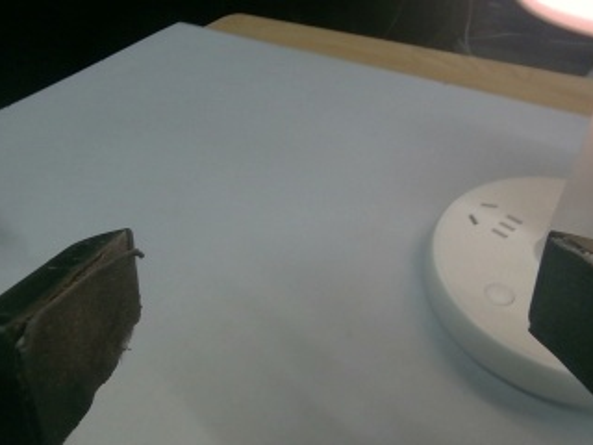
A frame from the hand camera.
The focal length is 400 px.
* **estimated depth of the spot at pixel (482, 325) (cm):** 16.9
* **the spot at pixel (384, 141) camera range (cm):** 31.1
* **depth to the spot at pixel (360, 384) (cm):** 18.7
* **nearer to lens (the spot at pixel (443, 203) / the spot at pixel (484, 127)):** spot at pixel (443, 203)
